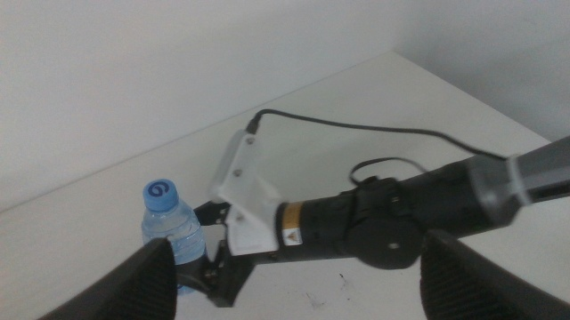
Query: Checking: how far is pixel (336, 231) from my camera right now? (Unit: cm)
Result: 33.6 cm
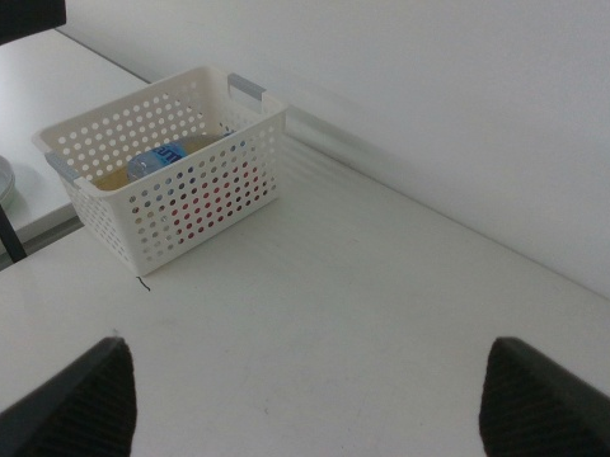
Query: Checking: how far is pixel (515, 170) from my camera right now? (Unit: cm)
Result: 66.6 cm
